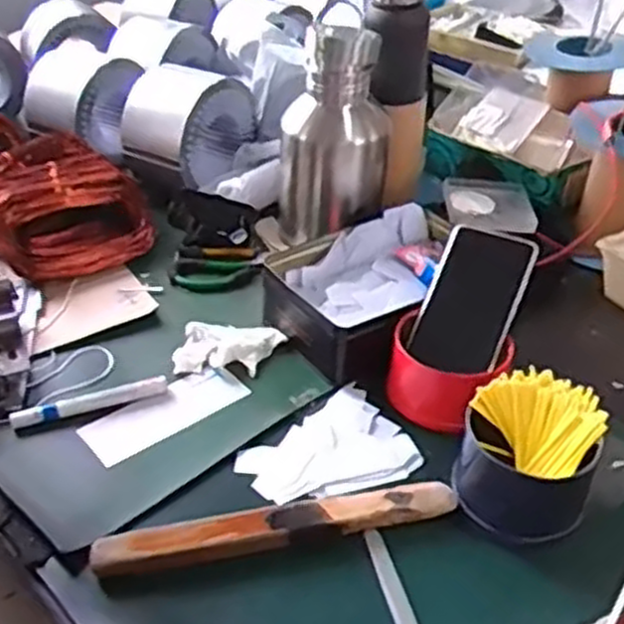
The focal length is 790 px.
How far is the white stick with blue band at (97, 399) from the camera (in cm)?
72.4
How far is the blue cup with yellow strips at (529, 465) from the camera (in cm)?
61.2
